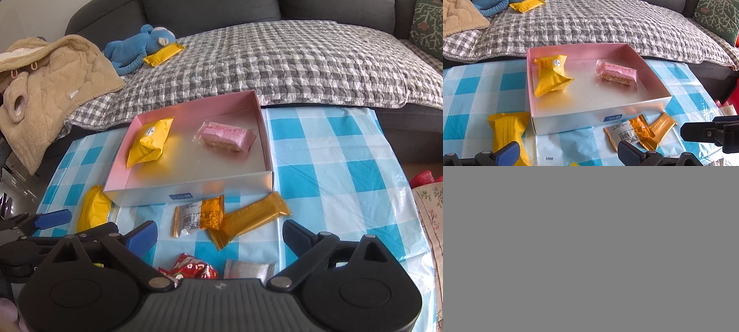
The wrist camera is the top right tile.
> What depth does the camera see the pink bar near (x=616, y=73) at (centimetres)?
about 32 cm
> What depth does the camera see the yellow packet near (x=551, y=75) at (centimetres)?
about 29 cm
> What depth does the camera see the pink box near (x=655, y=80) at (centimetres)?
about 31 cm
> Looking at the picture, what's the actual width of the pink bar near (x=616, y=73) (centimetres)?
about 4 cm
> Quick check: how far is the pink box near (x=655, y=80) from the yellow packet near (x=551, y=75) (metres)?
about 0.21 m
